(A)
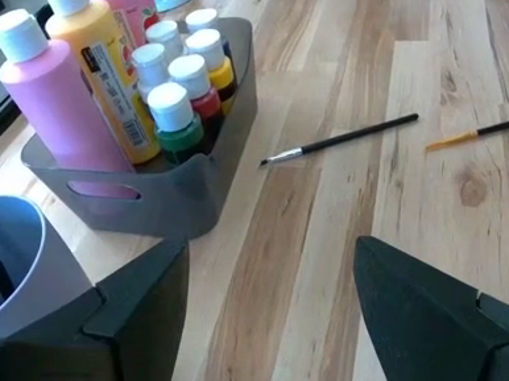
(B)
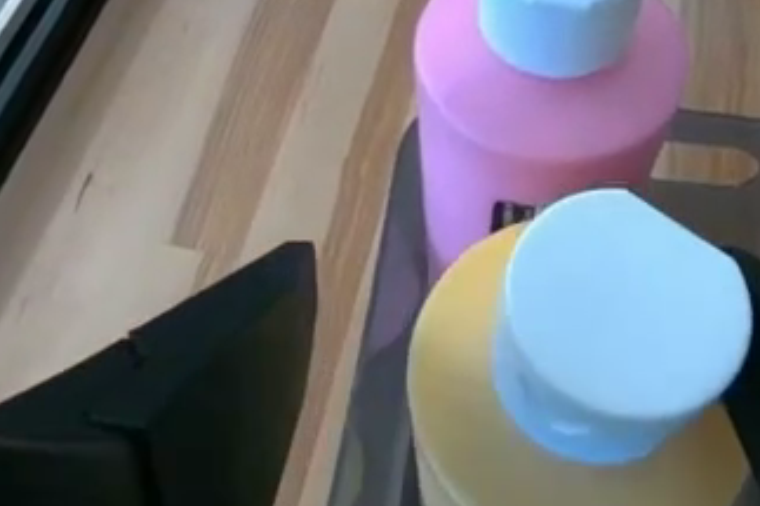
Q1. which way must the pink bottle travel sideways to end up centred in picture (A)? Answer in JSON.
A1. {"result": "right"}

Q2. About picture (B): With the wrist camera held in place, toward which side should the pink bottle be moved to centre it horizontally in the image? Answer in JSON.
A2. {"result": "left"}

